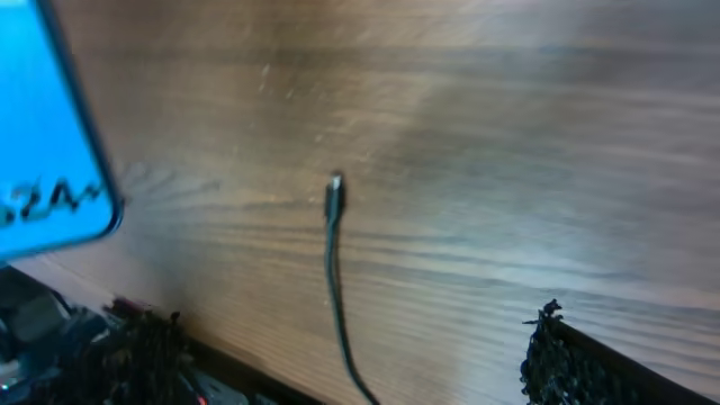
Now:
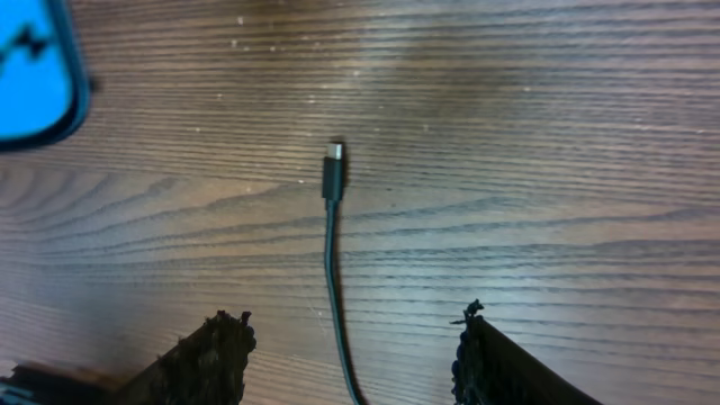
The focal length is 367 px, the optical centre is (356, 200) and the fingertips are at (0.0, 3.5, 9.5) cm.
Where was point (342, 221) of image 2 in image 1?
[341, 235]
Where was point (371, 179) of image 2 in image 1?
[365, 206]
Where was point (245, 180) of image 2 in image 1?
[270, 192]
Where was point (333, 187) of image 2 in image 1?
[331, 209]
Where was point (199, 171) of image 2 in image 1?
[236, 180]
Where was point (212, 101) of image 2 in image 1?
[244, 130]
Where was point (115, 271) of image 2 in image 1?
[178, 244]
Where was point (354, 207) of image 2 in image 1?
[351, 226]
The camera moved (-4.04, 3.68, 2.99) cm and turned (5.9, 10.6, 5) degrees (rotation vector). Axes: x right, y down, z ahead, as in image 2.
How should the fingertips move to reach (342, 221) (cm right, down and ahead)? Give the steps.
Match in image 1: (341, 235)
Lens distortion: small
Without the rotation = (341, 235) rotated by (-5.9, -10.6, -5) degrees = (276, 279)
Disparity in x = 276 - 342 = -66 px
Pixels from centre = 276 - 356 = -80 px
Depth = (focal length * move right - pixels from centre * move ahead) / disparity = (367 * (-4.04) - (-80) * 2.99) / (-66) = (-1482.68 - (-239.2)) / (-66) = -1243.48 / (-66) = 18.8 cm
Right of the camera = (x - centre x) * depth / focal length = (342 - 356) * 18.8 / 367 = -0.7 cm
Down from the camera = (y - centre y) * depth / focal length = (221 - 200) * 18.8 / 367 = 1.1 cm
From the fingertips = (right, down, depth) - fingertips = (-0.7, 1.1, 18.8) - (0.0, 3.5, 9.5) = (-0.7, -2.4, 9.3) cm
Between the fingers? no
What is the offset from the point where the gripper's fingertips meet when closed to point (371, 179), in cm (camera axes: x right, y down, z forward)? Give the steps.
Match in image 1: (365, 206)
Lens distortion: small
Without the rotation = (365, 206) rotated by (-5.9, -10.6, -5) degrees = (299, 247)
Disparity in x = 299 - 371 = -72 px
Pixels from centre = 299 - 356 = -57 px
Depth = (focal length * move right - pixels from centre * move ahead) / disparity = (367 * (-4.04) - (-57) * 2.99) / (-72) = (-1482.68 - (-170.43)) / (-72) = -1312.25 / (-72) = 18.2 cm
Right of the camera = (x - centre x) * depth / focal length = (371 - 356) * 18.2 / 367 = 0.7 cm
Down from the camera = (y - centre y) * depth / focal length = (179 - 200) * 18.2 / 367 = -1.0 cm
From the fingertips = (right, down, depth) - fingertips = (0.7, -1.0, 18.2) - (0.0, 3.5, 9.5) = (0.7, -4.5, 8.7) cm
Between the fingers? no
